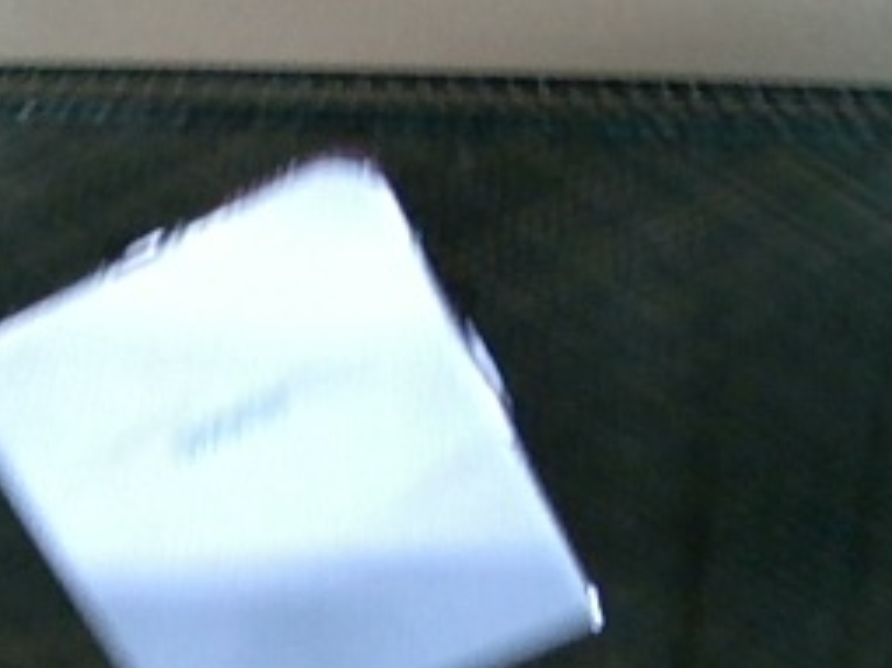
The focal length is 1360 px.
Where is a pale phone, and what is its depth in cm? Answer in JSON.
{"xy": [267, 470], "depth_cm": 20.9}
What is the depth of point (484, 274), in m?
0.287
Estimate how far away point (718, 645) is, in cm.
30.9
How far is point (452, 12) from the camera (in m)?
0.275
